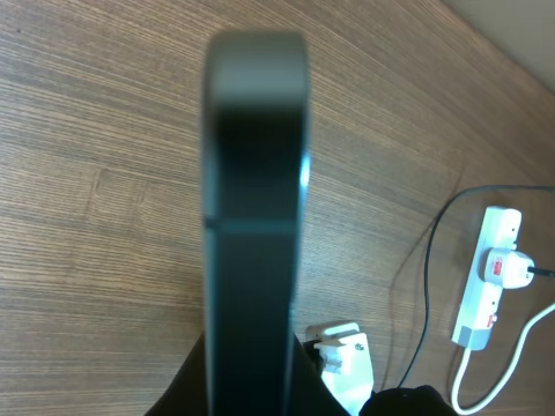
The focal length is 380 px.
less depth (the point at (416,232) vs the point at (26,310)) = point at (26,310)
the point at (337,290)/the point at (535,237) farther from lens = point at (535,237)
closer one (the point at (73,316), the point at (549,239)) = point at (73,316)
estimated depth of the point at (355,225) (centimetres) = 42.6
distance the point at (26,310) to the point at (355,225) (centimetres) = 32.4
spatial distance the point at (337,290) to the point at (549,239) (centimetres) = 45.3
the point at (416,232) to the point at (535,237) straight line (centimetres) = 28.8
